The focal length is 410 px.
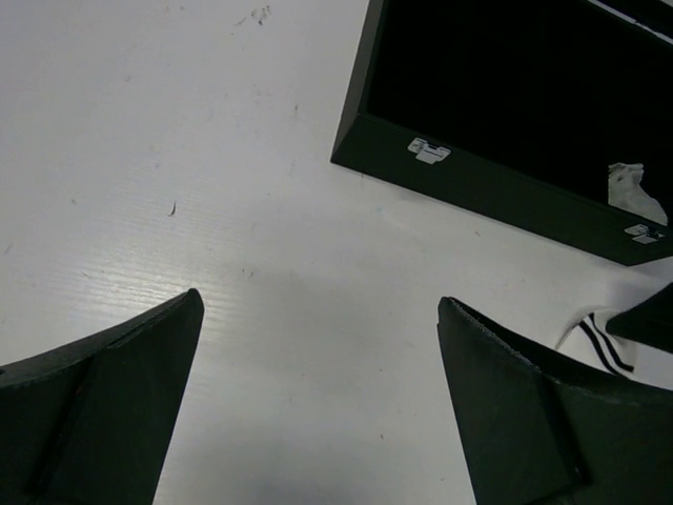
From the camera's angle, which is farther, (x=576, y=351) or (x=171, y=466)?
(x=576, y=351)

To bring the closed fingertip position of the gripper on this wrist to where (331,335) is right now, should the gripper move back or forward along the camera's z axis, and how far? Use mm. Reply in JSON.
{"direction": "forward", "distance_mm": 186}

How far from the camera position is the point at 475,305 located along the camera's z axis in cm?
38.0

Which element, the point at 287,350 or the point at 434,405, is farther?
the point at 434,405

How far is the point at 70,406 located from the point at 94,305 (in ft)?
0.81

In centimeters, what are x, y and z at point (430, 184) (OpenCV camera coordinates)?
(8.7, -6.4, 37.2)

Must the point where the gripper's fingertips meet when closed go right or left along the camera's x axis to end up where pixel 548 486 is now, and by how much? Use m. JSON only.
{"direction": "right", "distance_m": 0.044}

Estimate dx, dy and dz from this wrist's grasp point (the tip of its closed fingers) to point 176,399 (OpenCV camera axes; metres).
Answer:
(-0.043, 0.027, -0.023)

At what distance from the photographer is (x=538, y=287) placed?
406 mm

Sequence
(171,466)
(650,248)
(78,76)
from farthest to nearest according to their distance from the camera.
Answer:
(650,248) > (78,76) > (171,466)

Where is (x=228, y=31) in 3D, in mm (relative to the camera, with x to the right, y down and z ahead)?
(-99, -209, 380)

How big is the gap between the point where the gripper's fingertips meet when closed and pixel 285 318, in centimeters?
18.5

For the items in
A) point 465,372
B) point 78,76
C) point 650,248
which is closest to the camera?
point 465,372

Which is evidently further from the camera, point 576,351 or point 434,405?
point 576,351

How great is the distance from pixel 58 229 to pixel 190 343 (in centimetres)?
22.5

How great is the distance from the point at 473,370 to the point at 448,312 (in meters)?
0.03

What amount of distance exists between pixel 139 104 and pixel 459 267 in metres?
0.31

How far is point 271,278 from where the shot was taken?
13.11 inches

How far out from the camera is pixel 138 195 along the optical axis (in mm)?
320

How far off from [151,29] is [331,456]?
388 millimetres

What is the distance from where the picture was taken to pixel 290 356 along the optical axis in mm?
322

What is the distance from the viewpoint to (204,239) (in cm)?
32.6

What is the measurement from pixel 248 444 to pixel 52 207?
0.23 metres

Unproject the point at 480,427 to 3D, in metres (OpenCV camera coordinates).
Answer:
(0.037, 0.045, 0.106)

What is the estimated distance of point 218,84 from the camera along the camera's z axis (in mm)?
363

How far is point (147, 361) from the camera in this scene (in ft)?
0.35

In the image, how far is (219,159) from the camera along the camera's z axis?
0.34 metres
